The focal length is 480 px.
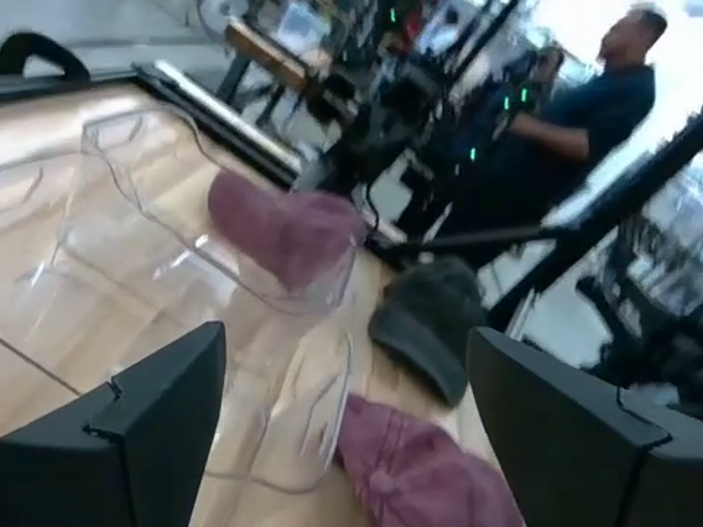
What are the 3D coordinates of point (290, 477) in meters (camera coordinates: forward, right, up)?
(0.366, -0.048, -0.168)

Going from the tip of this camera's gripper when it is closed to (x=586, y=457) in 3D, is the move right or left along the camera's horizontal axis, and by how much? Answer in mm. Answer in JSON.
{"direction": "right", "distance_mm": 32}

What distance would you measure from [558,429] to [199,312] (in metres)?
0.397

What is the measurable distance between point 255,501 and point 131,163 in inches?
16.42

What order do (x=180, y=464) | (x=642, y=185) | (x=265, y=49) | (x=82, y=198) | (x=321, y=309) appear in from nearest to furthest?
(x=180, y=464) < (x=82, y=198) < (x=321, y=309) < (x=642, y=185) < (x=265, y=49)

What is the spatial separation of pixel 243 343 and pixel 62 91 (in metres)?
0.468

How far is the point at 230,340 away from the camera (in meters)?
0.432

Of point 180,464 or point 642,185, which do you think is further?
point 642,185

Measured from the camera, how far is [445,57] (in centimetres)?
62.5

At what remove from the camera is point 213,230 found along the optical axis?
55.3 centimetres

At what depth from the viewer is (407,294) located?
2.439 ft

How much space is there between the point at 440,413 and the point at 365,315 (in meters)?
0.168

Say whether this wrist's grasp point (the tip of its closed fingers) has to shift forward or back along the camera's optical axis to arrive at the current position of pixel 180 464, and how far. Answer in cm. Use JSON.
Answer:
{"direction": "back", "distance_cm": 3.3}

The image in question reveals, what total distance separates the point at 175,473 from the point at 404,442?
335 mm

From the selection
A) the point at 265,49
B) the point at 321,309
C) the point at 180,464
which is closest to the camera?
the point at 180,464

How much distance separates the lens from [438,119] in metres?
0.626

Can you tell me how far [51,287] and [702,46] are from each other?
153.26 inches

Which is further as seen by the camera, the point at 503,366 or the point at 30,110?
the point at 30,110

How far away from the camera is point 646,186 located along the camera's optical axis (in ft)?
2.558

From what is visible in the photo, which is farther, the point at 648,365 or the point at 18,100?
the point at 648,365

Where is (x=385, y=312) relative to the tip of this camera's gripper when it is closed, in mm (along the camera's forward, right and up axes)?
(581, 46, -51)

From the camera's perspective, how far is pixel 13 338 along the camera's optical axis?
0.304 m

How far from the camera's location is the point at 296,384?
44.6 cm

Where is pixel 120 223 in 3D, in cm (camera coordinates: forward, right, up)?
(45.3, -22.9, 4.0)

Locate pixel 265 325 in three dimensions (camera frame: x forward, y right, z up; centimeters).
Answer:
(48.1, -8.8, -6.4)

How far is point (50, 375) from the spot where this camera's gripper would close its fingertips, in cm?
28.6

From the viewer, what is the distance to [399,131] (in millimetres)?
587
